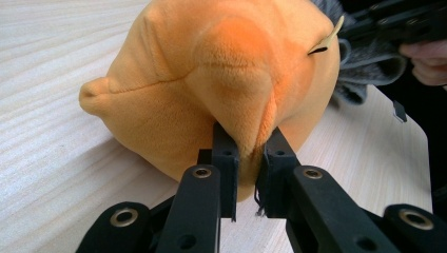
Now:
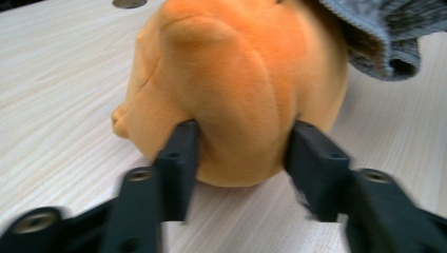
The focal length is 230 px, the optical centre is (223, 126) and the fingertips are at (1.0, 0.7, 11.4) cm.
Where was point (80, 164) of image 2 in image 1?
[13, 127]
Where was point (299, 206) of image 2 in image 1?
[255, 203]
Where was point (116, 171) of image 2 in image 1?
[62, 144]
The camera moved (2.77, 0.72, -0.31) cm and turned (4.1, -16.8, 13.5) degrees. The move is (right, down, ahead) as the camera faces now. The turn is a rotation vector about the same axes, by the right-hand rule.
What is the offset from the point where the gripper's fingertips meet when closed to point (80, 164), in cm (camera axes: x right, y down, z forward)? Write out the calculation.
Same point in image 1: (13, 127)
Lens distortion: small
Without the rotation = (13, 127) rotated by (-4.1, 16.8, -13.5) degrees = (118, 175)
Disparity in x = 118 - 80 = 38 px
Pixels from centre = 118 - 223 = -105 px
Depth = (focal length · move right - pixels from centre · move ahead) / disparity = (230 · 2.77 - (-105) · (-0.31)) / 38 = (637.1 - 32.55) / 38 = 604.55 / 38 = 15.9 cm
Right of the camera = (x - centre x) · depth / focal length = (80 - 223) · 15.9 / 230 = -9.9 cm
Down from the camera = (y - centre y) · depth / focal length = (164 - 126) · 15.9 / 230 = 2.6 cm
From the fingertips = (right, down, depth) - fingertips = (-9.9, 2.6, 15.9) - (1.0, 0.7, 11.4) = (-10.9, 1.9, 4.5) cm
Between the fingers? no
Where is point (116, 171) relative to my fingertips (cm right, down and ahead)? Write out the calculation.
Same point in image 1: (62, 144)
Lens distortion: small
Without the rotation = (62, 144) rotated by (-4.1, 16.8, -13.5) degrees = (155, 182)
Disparity in x = 155 - 116 = 39 px
Pixels from centre = 155 - 223 = -68 px
Depth = (focal length · move right - pixels from centre · move ahead) / disparity = (230 · 2.77 - (-68) · (-0.31)) / 39 = (637.1 - 21.08) / 39 = 616.02 / 39 = 15.8 cm
Right of the camera = (x - centre x) · depth / focal length = (116 - 223) · 15.8 / 230 = -7.4 cm
Down from the camera = (y - centre y) · depth / focal length = (171 - 126) · 15.8 / 230 = 3.1 cm
From the fingertips = (right, down, depth) - fingertips = (-7.4, 3.1, 15.8) - (1.0, 0.7, 11.4) = (-8.4, 2.4, 4.4) cm
Between the fingers? no
